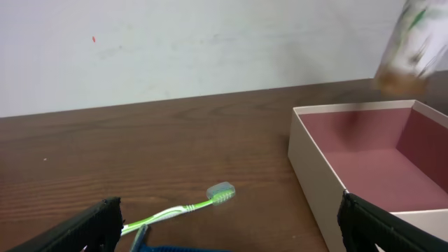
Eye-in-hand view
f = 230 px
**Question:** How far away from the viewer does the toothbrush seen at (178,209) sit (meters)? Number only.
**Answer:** 0.295

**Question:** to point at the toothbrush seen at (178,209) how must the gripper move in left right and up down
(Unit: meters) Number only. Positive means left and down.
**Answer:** [0.062, 0.154]

